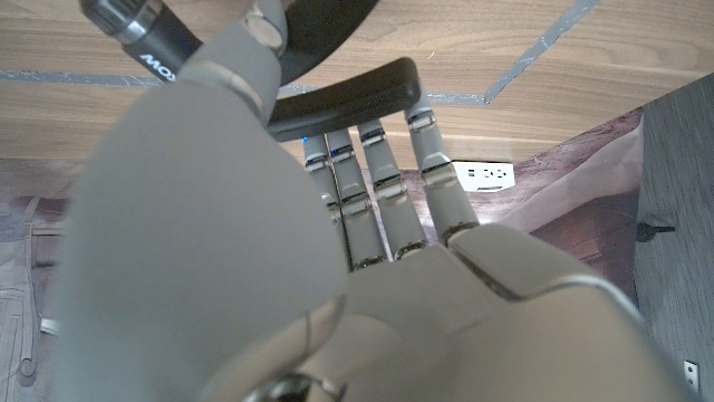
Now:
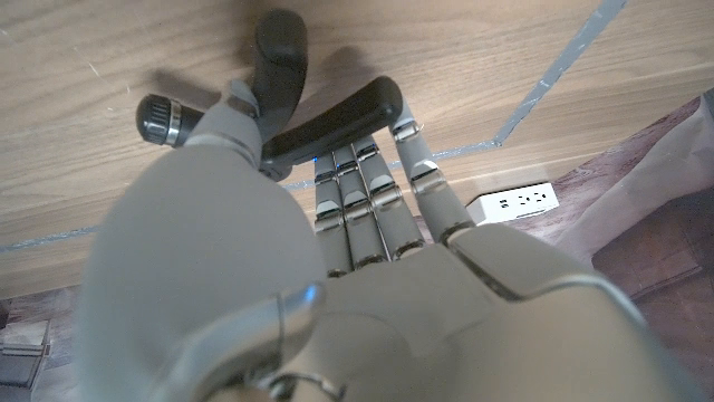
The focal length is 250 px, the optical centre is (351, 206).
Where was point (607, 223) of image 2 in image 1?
[545, 210]
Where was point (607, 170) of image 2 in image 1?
[557, 165]
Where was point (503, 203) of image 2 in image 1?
[470, 173]
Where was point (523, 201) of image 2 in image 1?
[487, 175]
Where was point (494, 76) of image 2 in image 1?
[509, 15]
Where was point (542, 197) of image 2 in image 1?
[503, 174]
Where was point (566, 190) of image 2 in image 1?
[522, 175]
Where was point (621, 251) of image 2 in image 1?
[550, 234]
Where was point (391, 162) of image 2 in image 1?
hidden
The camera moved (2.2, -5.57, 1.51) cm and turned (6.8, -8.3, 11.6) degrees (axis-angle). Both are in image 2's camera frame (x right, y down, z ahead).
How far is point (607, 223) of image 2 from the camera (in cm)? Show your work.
In image 1: (545, 210)
Lens distortion: small
Without the rotation = (545, 210) rotated by (-6.8, 8.3, -11.6) degrees = (610, 194)
Disparity in y = 194 − 223 = -29 px
Pixels from centre = 194 − 206 = -12 px
Depth = (focal length × move down − pixels from centre × move ahead) ÷ disparity = (250 × (-5.57) − (-12) × 1.51) ÷ (-29) = (-1392.5 − (-18.12)) ÷ (-29) = -1374.38 ÷ (-29) = 47.4 cm
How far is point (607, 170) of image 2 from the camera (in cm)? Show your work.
In image 1: (557, 165)
Lens distortion: small
Without the rotation = (557, 165) rotated by (-6.8, 8.3, -11.6) degrees = (608, 142)
Disparity in y = 142 − 170 = -28 px
Pixels from centre = 142 − 206 = -64 px
Depth = (focal length × move down − pixels from centre × move ahead) ÷ disparity = (250 × (-5.57) − (-64) × 1.51) ÷ (-28) = (-1392.5 − (-96.64)) ÷ (-28) = -1295.86 ÷ (-28) = 46.3 cm
